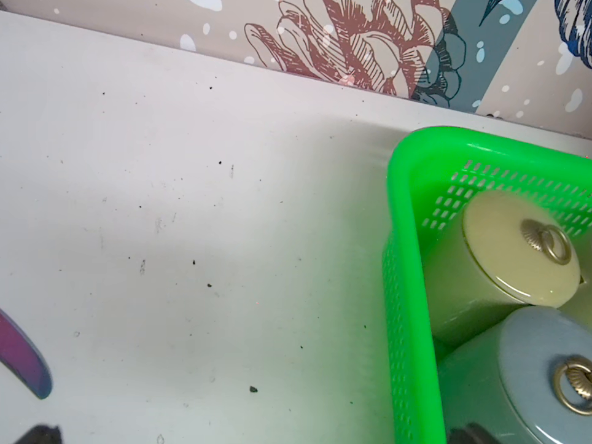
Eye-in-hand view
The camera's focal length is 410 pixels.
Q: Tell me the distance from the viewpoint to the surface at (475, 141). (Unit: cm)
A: That's 31.0 cm.
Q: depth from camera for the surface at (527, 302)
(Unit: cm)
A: That's 25.1 cm.
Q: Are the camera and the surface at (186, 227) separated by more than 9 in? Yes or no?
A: Yes.
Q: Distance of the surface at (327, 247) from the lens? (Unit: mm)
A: 348 mm.
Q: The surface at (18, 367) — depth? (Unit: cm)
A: The camera is 24.0 cm from the surface at (18, 367).
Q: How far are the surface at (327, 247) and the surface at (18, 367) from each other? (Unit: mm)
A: Estimated: 231 mm.
